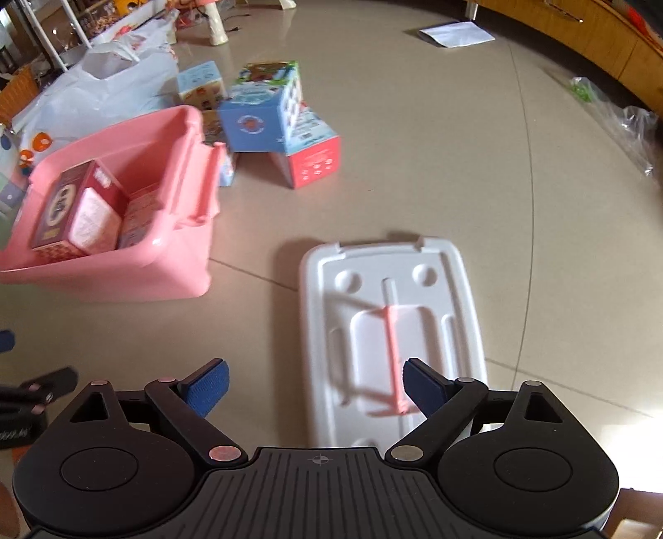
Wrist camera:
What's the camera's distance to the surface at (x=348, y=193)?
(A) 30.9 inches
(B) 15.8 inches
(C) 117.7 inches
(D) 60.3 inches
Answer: B
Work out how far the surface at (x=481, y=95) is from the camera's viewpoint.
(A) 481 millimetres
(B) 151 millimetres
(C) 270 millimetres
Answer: A
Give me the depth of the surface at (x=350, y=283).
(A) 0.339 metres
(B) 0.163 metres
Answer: A
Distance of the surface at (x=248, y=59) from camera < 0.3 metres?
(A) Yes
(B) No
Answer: B
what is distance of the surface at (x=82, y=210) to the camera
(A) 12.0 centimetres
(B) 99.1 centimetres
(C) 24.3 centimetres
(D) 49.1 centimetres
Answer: C
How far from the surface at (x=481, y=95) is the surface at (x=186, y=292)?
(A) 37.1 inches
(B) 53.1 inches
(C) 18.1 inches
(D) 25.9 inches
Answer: D
